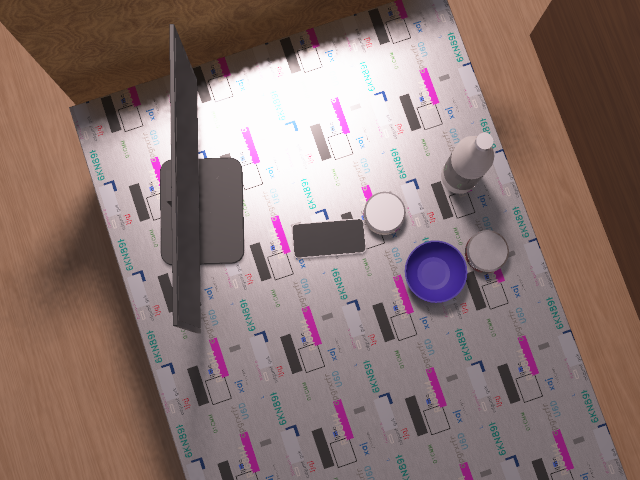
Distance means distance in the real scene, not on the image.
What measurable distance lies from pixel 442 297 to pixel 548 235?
80.4cm

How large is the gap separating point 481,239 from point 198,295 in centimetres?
57.6

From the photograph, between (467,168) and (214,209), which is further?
(214,209)

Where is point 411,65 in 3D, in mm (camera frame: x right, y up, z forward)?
(192, 367, 2005)

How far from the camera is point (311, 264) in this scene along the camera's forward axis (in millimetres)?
1947

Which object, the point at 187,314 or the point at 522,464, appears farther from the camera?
the point at 522,464

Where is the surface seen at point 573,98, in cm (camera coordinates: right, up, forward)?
(66.7, 37.3, 251.3)

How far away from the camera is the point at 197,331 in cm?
178.6

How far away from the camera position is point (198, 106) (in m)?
1.992

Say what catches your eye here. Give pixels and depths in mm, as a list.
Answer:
- bowl [436,271]: 1942 mm
- can [384,213]: 1927 mm

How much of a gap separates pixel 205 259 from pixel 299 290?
0.659 feet

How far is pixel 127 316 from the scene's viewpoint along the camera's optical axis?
8.458 feet

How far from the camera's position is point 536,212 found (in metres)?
2.620

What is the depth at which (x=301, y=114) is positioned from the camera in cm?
199.0

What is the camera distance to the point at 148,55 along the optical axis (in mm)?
2020

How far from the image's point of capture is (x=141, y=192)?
6.452ft

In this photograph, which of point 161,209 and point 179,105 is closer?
point 179,105

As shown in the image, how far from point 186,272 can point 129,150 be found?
0.436m
